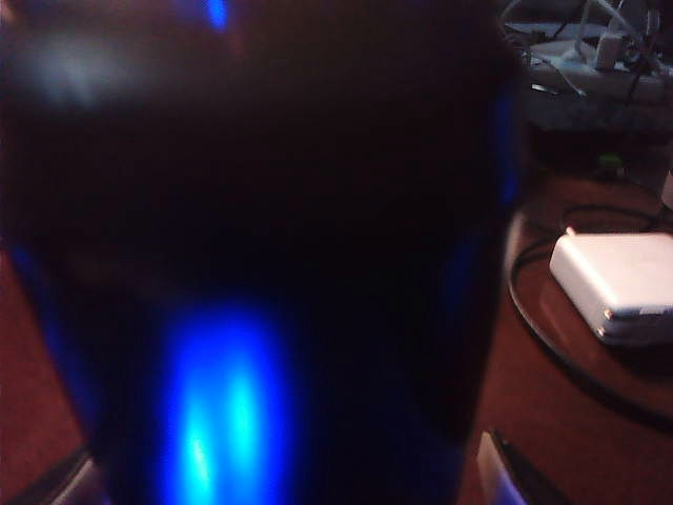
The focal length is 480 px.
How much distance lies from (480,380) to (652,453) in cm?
7.8

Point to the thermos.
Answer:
[262,210]

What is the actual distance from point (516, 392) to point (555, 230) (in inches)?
6.99

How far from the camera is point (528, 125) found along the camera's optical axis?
0.49 meters

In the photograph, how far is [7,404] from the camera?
8.92 inches

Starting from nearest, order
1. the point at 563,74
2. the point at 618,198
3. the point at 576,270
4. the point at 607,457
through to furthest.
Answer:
1. the point at 607,457
2. the point at 576,270
3. the point at 618,198
4. the point at 563,74

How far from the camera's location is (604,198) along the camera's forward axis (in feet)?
1.38

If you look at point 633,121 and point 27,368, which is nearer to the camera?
point 27,368

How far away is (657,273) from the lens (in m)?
0.28

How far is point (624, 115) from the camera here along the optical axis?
51.1cm

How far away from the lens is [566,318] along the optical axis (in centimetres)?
28.5

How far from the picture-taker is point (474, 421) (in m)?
0.22

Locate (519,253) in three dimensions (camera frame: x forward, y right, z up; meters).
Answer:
(0.340, 0.126, -0.001)

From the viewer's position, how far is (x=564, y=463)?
0.670 ft

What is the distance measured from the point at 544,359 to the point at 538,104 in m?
0.38

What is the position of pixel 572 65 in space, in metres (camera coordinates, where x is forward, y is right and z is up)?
(0.703, 0.336, 0.271)

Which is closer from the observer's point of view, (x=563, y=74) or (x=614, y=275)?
(x=614, y=275)

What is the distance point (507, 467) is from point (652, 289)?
251 mm
